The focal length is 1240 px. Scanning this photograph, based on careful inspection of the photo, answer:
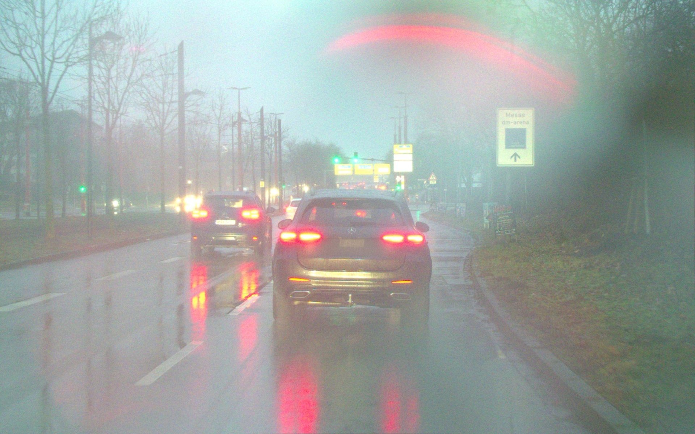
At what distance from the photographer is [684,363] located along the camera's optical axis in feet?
34.4

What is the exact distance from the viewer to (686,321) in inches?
536

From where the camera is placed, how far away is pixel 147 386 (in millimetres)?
9916

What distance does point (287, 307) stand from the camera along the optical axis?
13682 millimetres

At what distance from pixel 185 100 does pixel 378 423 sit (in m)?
38.7

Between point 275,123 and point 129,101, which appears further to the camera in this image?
point 129,101

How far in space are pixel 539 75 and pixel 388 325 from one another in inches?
925

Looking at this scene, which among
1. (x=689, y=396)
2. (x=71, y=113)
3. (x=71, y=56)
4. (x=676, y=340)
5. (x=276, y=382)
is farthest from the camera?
(x=71, y=56)

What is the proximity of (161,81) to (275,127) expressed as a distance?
2866cm

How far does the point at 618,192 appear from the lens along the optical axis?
35.8 metres

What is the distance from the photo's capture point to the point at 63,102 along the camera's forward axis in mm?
32403

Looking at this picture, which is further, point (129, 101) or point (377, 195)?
point (129, 101)

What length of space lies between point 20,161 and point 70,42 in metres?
2.93

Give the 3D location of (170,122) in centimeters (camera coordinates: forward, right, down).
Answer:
(5159, -727, -371)

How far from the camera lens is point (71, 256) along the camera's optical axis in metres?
28.7

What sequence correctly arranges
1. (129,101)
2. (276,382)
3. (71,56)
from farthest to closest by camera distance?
(129,101), (71,56), (276,382)

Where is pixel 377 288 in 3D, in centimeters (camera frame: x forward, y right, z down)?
(1364, 36, 82)

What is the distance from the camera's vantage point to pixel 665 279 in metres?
18.0

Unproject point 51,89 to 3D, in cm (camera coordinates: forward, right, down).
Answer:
(3230, -764, -319)

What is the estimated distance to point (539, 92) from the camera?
1416 inches

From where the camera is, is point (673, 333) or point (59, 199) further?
point (59, 199)

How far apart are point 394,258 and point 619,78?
76.7 ft

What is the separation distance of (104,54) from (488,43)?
11001 mm
